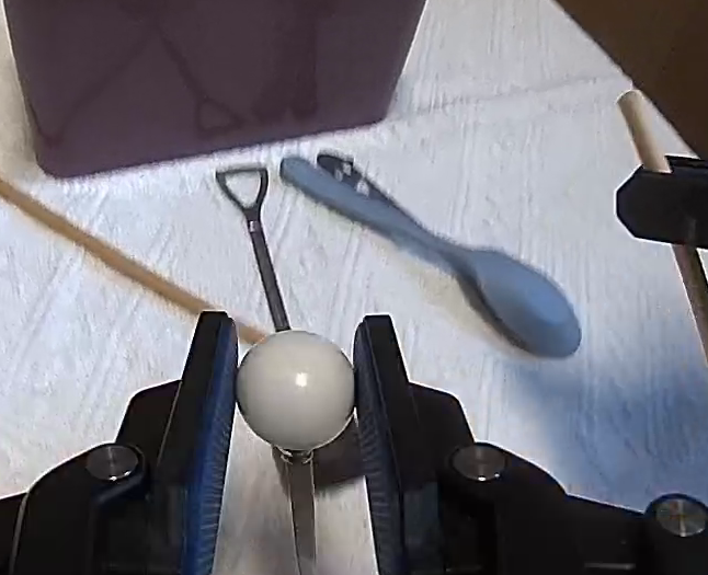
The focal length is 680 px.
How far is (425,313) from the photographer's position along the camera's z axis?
0.920 ft

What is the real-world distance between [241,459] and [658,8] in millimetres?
878

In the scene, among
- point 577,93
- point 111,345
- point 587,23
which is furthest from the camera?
point 587,23

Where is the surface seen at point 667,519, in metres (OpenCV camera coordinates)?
(0.037, 0.029, 0.072)

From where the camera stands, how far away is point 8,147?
0.915ft

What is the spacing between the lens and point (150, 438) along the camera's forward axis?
90 millimetres

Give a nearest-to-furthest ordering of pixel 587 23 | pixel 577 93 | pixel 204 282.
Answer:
1. pixel 204 282
2. pixel 577 93
3. pixel 587 23

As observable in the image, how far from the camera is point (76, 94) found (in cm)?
24.1

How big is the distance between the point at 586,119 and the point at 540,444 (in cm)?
21.0

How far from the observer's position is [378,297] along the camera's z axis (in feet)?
0.921

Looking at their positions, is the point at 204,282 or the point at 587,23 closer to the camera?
the point at 204,282

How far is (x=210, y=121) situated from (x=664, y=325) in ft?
0.767

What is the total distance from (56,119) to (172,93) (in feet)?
0.163

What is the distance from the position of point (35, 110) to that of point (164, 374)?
0.387 feet

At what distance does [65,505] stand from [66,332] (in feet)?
0.605

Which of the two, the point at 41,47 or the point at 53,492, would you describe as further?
the point at 41,47

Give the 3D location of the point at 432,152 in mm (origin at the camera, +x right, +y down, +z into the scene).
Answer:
(40, -67, 334)

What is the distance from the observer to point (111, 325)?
246mm

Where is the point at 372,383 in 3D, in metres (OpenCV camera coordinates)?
(0.003, 0.015, 0.106)

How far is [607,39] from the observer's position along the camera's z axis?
87.6 centimetres

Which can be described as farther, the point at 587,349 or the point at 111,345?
the point at 587,349

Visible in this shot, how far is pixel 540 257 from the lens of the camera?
12.26 inches

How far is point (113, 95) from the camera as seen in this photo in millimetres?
248
